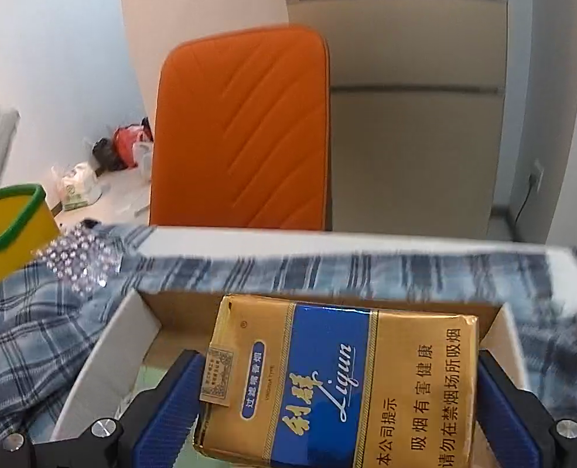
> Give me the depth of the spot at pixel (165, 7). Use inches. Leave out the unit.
49.6
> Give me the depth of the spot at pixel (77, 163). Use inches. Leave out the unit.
100.7
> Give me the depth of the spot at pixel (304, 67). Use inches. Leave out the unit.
15.9
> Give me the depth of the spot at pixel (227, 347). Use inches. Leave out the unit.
4.3
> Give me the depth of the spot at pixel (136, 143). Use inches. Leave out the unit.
92.4
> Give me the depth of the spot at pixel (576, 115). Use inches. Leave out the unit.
28.0
